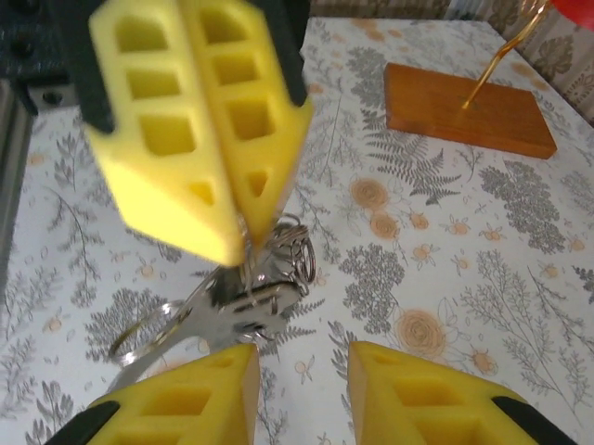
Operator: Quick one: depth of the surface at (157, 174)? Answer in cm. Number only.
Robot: 7.4
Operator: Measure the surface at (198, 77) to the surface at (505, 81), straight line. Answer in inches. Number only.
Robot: 23.9
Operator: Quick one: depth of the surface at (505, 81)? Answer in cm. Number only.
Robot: 55.0
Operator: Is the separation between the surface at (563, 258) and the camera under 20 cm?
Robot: No
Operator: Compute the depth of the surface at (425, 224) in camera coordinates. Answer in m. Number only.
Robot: 0.364
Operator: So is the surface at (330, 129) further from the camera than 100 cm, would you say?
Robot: No
